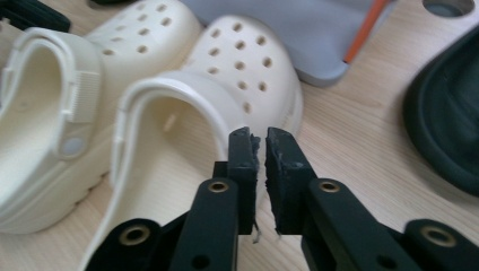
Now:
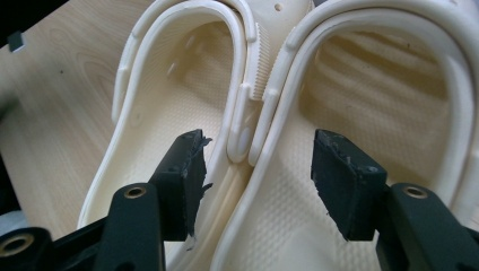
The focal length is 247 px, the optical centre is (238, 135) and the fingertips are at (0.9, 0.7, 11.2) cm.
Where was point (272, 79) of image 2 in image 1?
[118, 131]
